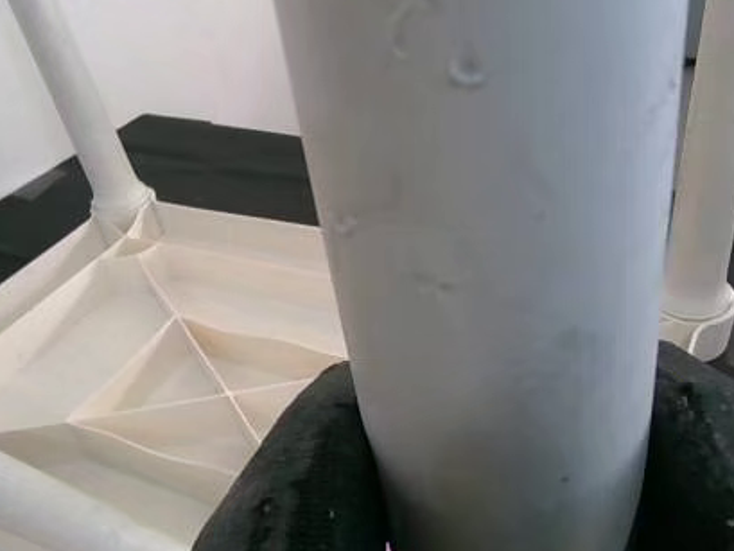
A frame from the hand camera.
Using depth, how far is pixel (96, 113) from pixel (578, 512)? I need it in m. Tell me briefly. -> Going straight from pixel (96, 113) to pixel (578, 512) covers 0.51m.
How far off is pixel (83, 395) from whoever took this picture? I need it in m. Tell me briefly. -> The distance between the lens and pixel (83, 395) is 0.46m.
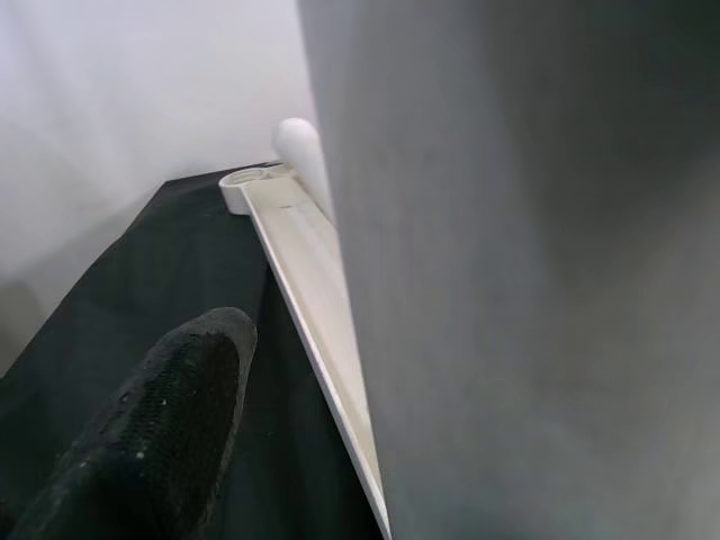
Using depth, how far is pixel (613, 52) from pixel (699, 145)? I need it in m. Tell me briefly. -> Going straight from pixel (613, 52) to pixel (699, 145) covers 0.03m.
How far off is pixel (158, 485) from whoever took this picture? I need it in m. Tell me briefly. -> The distance between the lens and pixel (158, 485) is 0.06m.
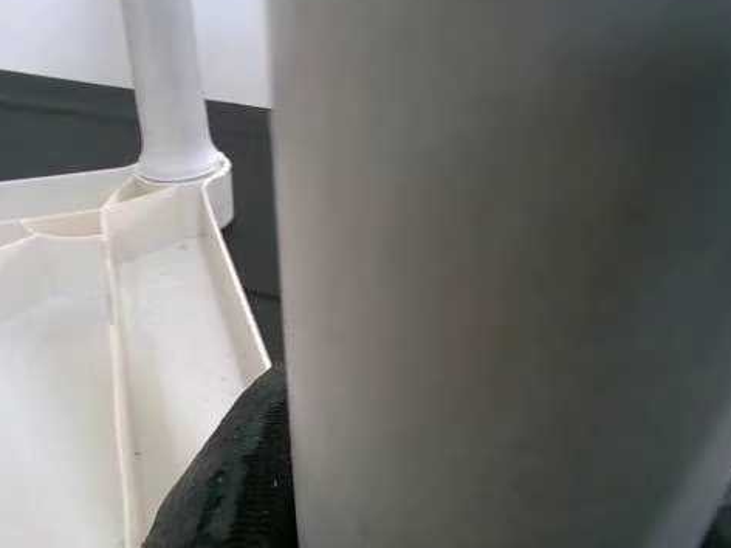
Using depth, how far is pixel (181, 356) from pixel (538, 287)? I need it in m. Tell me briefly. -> Going straight from pixel (181, 356) to pixel (538, 287) covers 0.26m.
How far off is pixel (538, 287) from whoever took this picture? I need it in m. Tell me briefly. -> The distance between the lens and pixel (538, 287) is 0.05m.
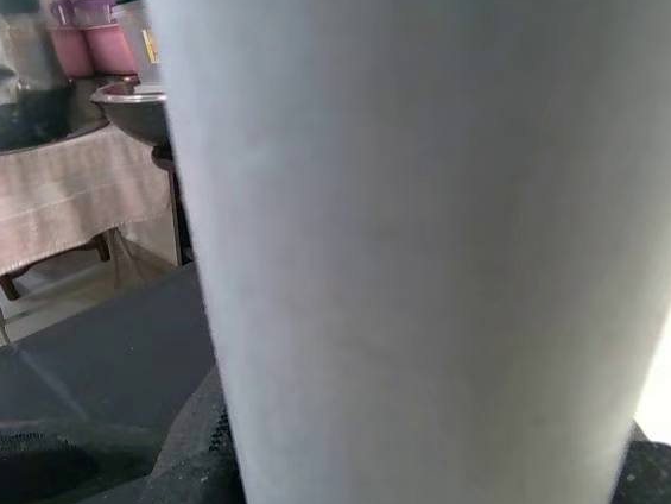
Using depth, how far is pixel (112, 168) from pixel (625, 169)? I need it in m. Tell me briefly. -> Going straight from pixel (112, 168) to pixel (625, 169) covers 0.94m.
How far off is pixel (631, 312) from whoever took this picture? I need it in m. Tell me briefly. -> The distance between the lens and pixel (631, 312) is 0.05m.
